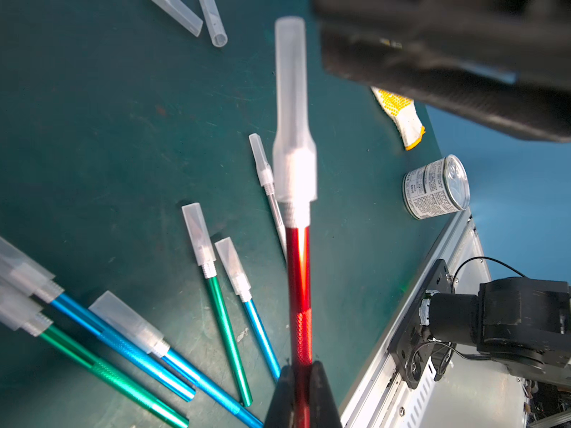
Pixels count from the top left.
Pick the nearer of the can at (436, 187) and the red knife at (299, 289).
red knife
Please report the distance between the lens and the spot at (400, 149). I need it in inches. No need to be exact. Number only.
14
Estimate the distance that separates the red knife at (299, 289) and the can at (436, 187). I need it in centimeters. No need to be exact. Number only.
32
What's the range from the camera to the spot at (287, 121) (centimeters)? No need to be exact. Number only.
7
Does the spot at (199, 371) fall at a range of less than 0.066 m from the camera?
No.
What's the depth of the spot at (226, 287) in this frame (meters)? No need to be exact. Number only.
0.18
